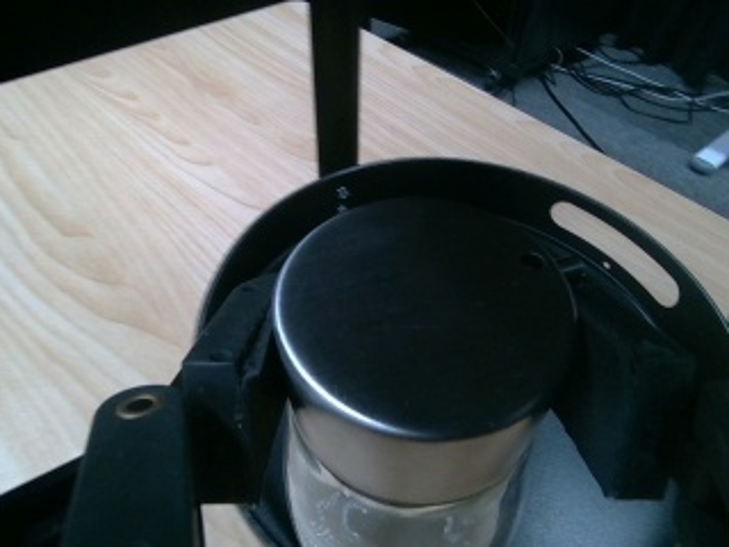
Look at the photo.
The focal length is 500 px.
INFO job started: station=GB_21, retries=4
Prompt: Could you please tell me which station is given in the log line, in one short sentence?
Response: The station is GB_21.

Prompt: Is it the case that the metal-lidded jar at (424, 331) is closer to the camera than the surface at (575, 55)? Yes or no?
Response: yes

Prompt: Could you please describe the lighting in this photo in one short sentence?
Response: The lighting is rather dim, with the black parts in deep shadow.

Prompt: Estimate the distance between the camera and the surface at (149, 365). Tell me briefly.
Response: Approximately 25.4 cm.

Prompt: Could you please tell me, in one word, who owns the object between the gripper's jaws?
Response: Unknown

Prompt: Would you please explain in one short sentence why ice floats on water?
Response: Ice floats because it is less dense than liquid water.

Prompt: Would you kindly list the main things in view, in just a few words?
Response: Metal-lidded jar, black round container, gripper, wooden surface, cables

